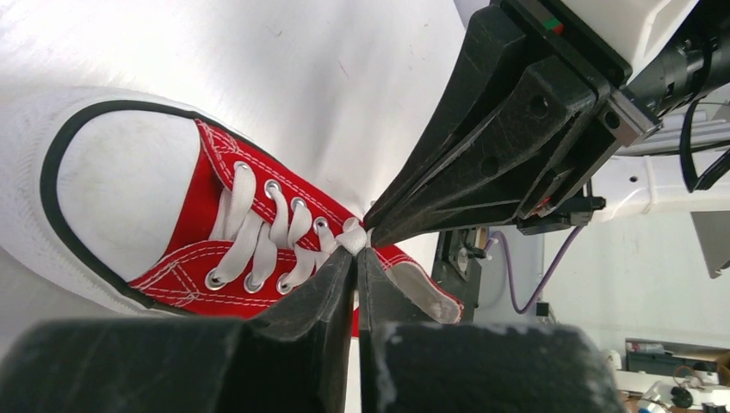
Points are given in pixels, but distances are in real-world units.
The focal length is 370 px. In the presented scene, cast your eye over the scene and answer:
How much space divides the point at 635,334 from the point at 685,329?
0.774 ft

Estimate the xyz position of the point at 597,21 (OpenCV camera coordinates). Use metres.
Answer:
(0.078, -0.064, 0.126)

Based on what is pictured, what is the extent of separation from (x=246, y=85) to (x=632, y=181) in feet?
1.219

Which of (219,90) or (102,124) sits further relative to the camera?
(219,90)

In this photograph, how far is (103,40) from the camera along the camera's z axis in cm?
15.7

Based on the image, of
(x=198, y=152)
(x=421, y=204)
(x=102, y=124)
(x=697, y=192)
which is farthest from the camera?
(x=697, y=192)

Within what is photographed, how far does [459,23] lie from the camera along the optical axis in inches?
21.56

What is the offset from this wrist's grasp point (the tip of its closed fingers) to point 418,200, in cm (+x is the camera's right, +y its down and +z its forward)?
(2.9, -2.1, 3.4)

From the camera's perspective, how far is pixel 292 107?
9.72 inches

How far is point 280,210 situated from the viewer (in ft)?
0.551

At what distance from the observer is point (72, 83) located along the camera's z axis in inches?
5.76

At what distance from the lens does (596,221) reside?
1.265 feet

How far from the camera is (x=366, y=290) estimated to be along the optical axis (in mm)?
96

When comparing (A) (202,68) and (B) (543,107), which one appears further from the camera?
(A) (202,68)

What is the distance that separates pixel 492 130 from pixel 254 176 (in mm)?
102

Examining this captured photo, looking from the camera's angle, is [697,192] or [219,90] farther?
[697,192]

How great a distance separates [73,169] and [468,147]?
0.142 metres

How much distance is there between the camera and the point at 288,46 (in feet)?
0.814

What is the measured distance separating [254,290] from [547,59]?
14.2 centimetres

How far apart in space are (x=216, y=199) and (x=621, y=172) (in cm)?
38.9

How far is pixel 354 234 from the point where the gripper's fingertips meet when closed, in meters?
0.034

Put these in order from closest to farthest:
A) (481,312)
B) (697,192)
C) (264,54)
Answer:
(264,54)
(697,192)
(481,312)

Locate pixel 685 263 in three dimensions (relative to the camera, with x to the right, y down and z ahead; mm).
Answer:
(1808, 301, 2116)

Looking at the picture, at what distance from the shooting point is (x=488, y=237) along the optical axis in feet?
1.857

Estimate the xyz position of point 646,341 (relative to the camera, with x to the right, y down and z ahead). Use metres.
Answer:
(1.571, 0.740, 2.103)

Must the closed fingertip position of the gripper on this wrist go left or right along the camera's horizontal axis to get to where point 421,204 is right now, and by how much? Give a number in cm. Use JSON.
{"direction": "right", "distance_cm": 3.0}

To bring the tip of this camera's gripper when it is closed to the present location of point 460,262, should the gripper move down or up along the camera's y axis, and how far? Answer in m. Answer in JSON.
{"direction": "down", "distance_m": 0.047}
